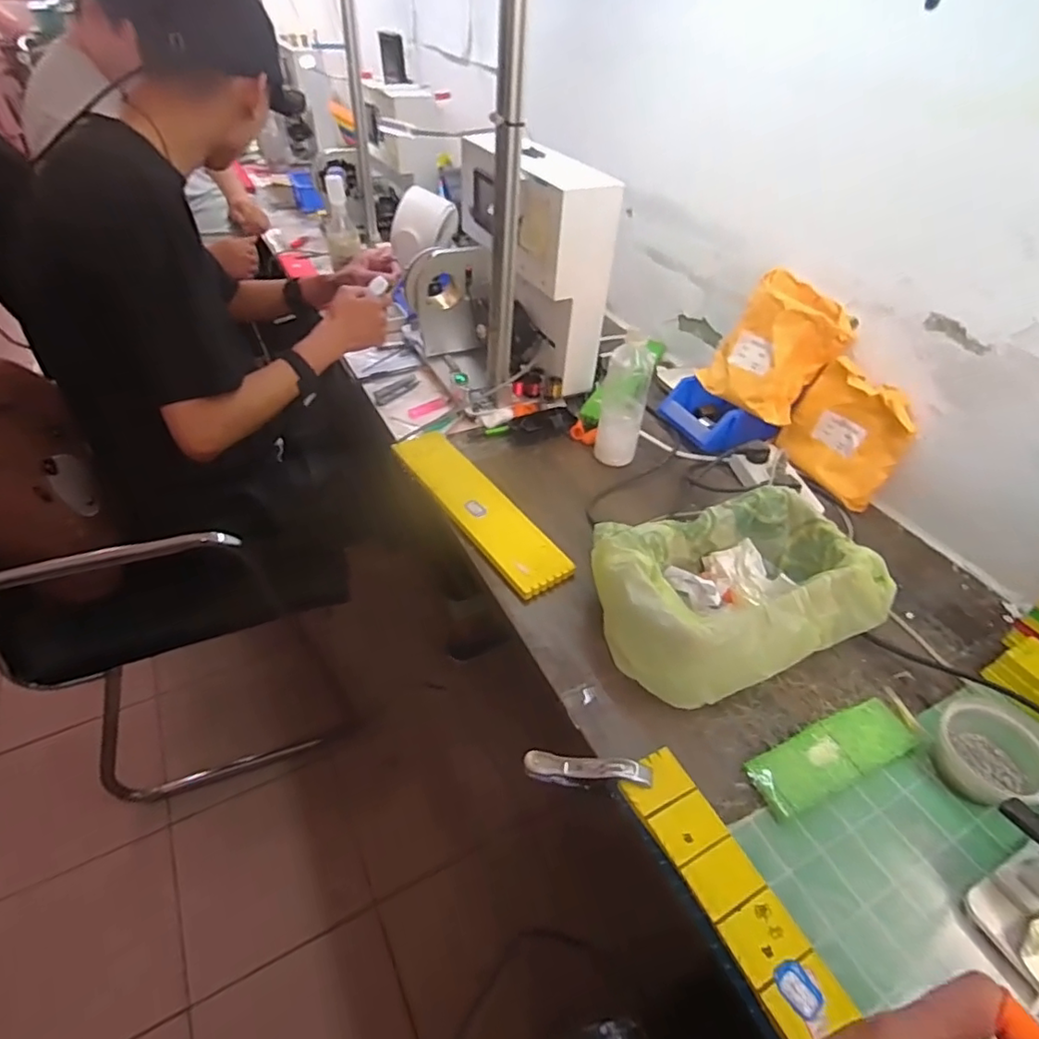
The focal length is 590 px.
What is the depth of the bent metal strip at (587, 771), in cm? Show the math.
Endpoints: (523, 764), (652, 777)
Real span ≈ 12.1 cm
Apparent span = √((652 - 523)² + (777 - 764)²) = 130 px
Distance = focal length · real span / apparent span = 590 · 12.1 / 130 = 54.9 cm
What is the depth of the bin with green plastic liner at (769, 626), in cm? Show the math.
Endpoints: (602, 628), (886, 563)
Real span ≈ 32.6 cm
Apparent span = √((886 - 602)² + (628 - 563)²) = 291 px
Distance = focal length · real span / apparent span = 590 · 32.6 / 291 = 66.1 cm
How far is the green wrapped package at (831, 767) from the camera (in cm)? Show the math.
Endpoints: (760, 795), (899, 716)
Real span ≈ 15.4 cm
Apparent span = √((899 - 760)² + (795 - 716)²) = 160 px
Distance = focal length · real span / apparent span = 590 · 15.4 / 160 = 56.8 cm
